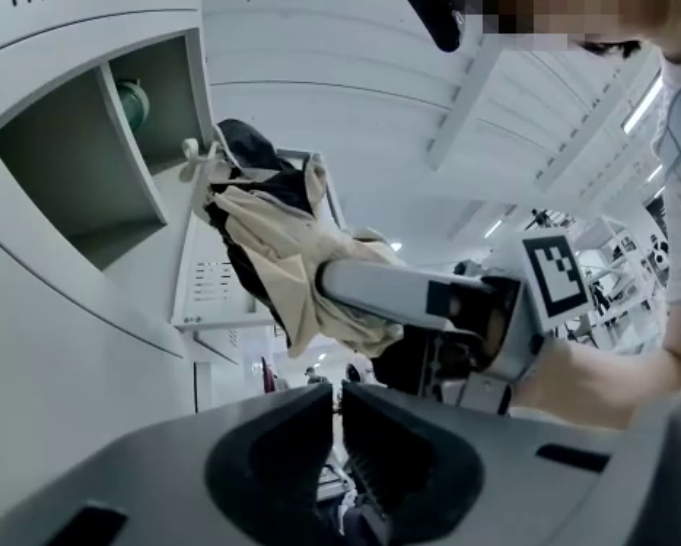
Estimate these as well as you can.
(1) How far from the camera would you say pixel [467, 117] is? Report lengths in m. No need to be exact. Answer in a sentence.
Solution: As far as I can tell, pixel [467, 117] is 1.3 meters from the camera.
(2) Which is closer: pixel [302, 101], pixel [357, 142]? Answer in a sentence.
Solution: Between pixel [302, 101] and pixel [357, 142], the one that comes first in depth is pixel [302, 101].
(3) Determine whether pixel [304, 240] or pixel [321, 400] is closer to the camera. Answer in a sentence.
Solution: Of pixel [304, 240] and pixel [321, 400], the one in front from the camera's view is pixel [321, 400].
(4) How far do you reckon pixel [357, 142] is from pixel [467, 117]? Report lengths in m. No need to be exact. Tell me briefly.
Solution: Straight-line distance, pixel [357, 142] to pixel [467, 117]: 0.9 meters.
